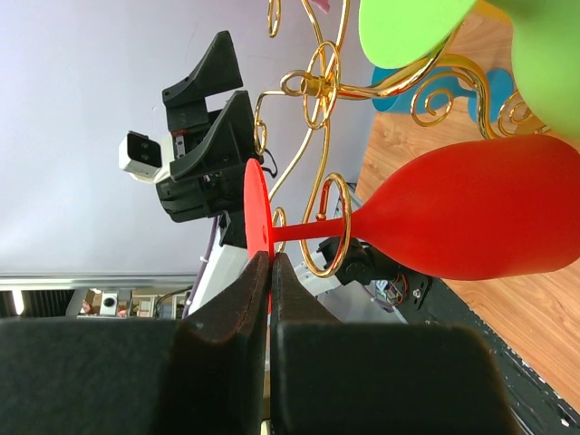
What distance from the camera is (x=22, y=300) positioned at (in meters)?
3.40

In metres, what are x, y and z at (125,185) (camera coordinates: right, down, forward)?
(-0.369, -0.068, 0.801)

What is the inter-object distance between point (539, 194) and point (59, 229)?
91.4cm

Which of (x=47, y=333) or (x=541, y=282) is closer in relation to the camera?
(x=47, y=333)

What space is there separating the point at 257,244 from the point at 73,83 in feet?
2.34

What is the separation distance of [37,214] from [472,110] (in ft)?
2.91

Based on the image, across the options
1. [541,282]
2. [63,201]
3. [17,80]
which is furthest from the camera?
[63,201]

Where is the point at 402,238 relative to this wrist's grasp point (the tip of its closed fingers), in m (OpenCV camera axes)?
(0.063, -0.008, 0.024)

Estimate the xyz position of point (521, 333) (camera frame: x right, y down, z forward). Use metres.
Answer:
(0.289, 0.145, 0.430)

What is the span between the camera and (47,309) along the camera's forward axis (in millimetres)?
3597

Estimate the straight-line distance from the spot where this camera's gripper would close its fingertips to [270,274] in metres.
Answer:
0.03

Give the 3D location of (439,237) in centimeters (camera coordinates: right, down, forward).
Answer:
(7.3, 1.1, 16.8)

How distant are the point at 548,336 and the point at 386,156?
440mm

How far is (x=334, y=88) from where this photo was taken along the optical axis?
0.733ft

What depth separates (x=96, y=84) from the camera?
27.43 inches

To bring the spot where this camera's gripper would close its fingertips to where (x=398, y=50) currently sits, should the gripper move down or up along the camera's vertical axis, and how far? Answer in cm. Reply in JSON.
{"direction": "up", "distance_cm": 7.9}

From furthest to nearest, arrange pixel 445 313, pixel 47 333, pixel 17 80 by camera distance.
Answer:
1. pixel 17 80
2. pixel 445 313
3. pixel 47 333

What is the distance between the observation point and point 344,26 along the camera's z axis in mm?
212

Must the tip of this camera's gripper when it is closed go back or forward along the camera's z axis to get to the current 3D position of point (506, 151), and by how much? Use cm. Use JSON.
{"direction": "forward", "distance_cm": 2.9}

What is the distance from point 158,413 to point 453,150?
19.1cm

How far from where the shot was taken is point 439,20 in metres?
0.11

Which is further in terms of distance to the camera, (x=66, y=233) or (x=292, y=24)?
(x=66, y=233)

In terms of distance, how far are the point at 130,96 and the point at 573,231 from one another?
2.501 feet

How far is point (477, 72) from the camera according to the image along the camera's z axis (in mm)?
251

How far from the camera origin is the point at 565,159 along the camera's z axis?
6.70 inches

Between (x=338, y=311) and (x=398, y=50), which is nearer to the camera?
(x=398, y=50)

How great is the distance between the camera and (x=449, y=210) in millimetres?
167
